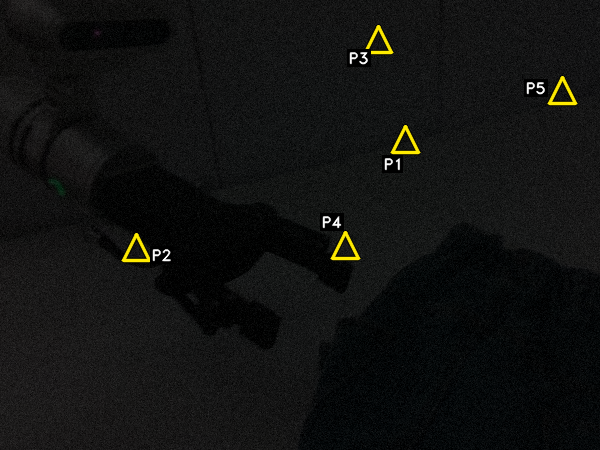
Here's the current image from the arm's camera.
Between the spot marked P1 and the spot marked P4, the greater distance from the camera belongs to the spot marked P1.
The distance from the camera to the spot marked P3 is 87 cm.
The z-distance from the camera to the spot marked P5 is 106 cm.
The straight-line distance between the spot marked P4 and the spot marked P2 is 25 cm.
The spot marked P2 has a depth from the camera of 68 cm.
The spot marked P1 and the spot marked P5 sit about 33 cm from each other.
